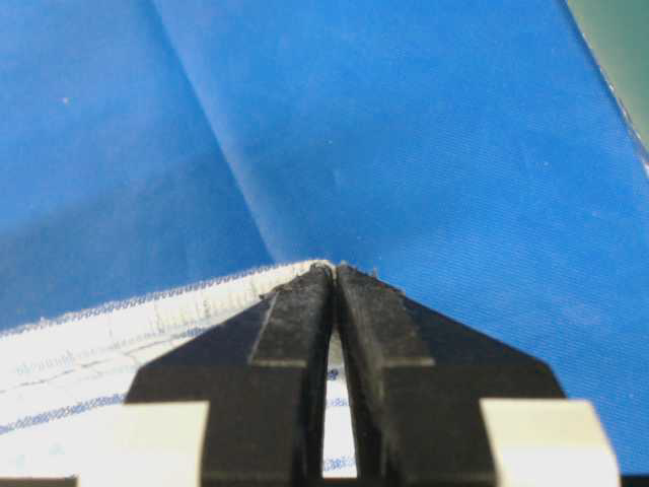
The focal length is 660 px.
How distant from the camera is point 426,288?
276mm

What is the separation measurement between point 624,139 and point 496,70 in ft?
0.215

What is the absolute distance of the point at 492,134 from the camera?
29.4cm

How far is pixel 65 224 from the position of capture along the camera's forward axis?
270 mm

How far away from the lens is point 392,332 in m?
0.099

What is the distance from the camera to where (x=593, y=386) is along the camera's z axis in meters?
0.272

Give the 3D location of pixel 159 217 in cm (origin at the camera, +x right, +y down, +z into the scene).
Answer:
(-6.7, -1.5, 27.4)

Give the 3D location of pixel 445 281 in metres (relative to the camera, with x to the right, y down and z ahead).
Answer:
(0.053, 0.012, 0.277)

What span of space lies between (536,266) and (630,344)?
0.050 meters

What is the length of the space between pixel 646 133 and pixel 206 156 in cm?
19.9

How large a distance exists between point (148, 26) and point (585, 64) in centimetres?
20.0

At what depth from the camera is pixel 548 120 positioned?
297 millimetres

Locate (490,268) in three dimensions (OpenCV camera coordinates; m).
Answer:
(0.072, 0.007, 0.280)

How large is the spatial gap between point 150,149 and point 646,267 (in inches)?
8.62

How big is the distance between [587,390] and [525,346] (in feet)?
0.101

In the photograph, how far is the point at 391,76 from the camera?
11.68 inches

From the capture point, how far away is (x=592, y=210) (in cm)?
28.9

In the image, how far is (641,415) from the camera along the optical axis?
271mm
